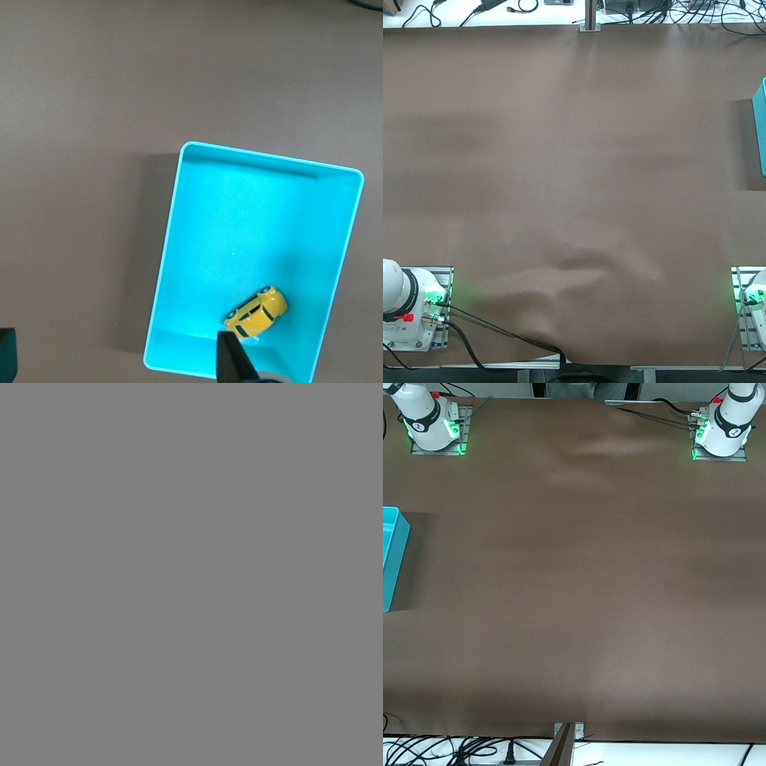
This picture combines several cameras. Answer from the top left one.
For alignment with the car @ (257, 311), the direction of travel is right.
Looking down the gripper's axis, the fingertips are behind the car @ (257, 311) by 354mm.
